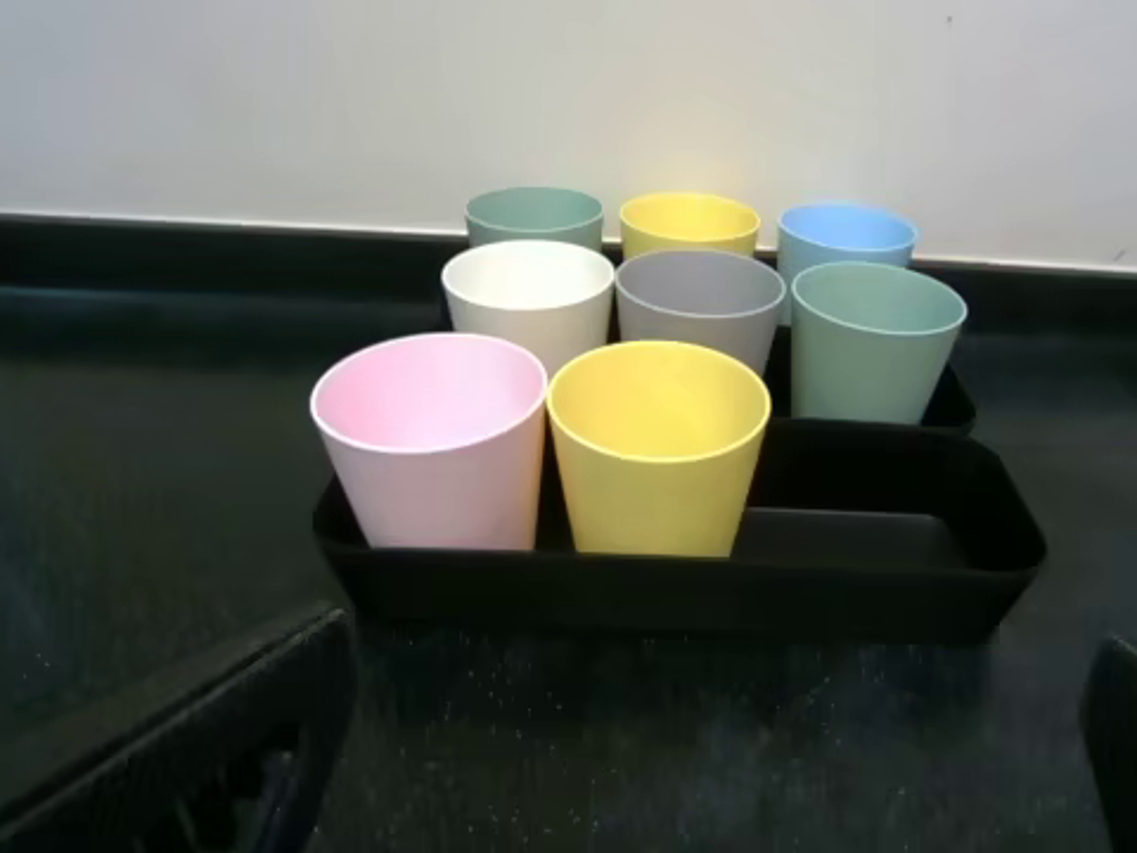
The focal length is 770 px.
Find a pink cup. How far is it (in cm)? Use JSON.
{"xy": [429, 401], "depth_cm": 28.9}
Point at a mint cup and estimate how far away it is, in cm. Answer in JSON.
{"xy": [863, 332], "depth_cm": 31.5}
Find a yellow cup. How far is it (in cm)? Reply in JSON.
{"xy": [657, 401], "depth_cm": 29.3}
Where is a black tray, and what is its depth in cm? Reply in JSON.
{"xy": [868, 508], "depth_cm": 33.8}
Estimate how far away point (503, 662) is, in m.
0.266
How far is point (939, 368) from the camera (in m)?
0.335
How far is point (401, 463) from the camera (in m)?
0.232
